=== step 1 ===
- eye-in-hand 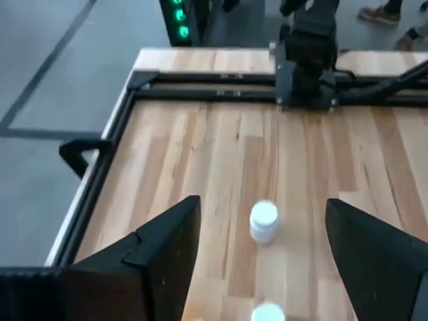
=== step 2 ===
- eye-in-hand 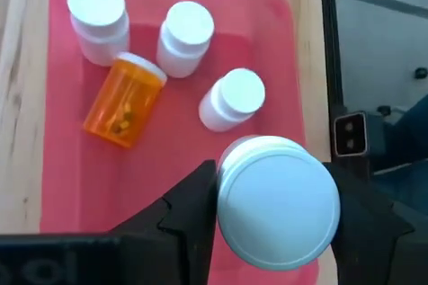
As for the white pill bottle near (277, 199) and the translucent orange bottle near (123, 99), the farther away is the translucent orange bottle.
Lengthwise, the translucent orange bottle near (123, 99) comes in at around three inches.
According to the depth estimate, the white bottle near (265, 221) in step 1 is fifteen inches from the camera.
